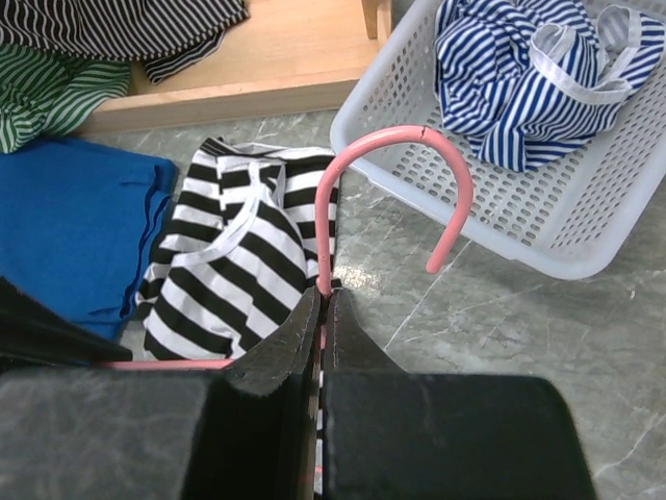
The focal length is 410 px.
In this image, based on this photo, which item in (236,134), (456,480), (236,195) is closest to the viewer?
(456,480)

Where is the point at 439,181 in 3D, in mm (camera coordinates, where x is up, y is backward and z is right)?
(74, -457, 110)

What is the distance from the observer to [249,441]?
0.05m

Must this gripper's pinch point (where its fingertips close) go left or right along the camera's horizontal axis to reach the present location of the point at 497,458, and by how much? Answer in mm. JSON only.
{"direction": "right", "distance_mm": 17}

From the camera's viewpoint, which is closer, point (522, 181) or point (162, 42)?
point (522, 181)

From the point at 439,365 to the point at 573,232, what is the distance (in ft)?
0.59

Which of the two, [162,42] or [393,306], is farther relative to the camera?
[162,42]

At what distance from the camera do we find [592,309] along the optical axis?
40.2 centimetres

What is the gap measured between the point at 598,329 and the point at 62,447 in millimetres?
461

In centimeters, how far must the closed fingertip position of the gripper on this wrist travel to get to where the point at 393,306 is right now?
29.9

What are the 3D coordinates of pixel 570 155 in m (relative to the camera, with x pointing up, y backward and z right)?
(0.099, -0.437, 0.248)

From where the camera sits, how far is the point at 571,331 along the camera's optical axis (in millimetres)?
400

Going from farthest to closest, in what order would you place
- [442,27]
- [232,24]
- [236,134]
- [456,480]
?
[232,24] > [236,134] > [442,27] > [456,480]

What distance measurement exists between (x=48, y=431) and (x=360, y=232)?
0.44 meters

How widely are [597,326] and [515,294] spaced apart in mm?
81

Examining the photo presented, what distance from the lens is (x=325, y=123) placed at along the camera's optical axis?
1.678 feet

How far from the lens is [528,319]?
16.16 inches

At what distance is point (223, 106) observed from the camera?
20.10 inches

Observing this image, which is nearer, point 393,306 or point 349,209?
point 393,306

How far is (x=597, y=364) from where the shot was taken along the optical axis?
389mm

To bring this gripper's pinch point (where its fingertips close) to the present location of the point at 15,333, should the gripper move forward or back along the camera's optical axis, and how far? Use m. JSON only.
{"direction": "forward", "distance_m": 0.030}

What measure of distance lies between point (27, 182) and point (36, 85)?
12.8 centimetres

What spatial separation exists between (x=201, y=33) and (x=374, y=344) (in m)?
0.60

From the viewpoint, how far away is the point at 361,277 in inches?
17.84

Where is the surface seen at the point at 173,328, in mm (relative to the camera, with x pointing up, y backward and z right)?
(-83, -418, -172)

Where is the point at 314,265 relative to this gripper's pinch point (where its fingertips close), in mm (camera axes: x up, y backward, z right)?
(0, -281, -22)

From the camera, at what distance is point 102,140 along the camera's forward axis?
57.0 cm
